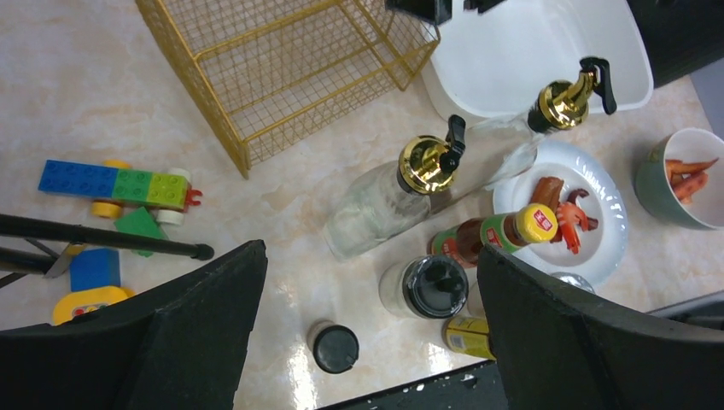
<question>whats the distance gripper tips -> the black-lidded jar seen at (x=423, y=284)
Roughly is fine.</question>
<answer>About 22cm</answer>
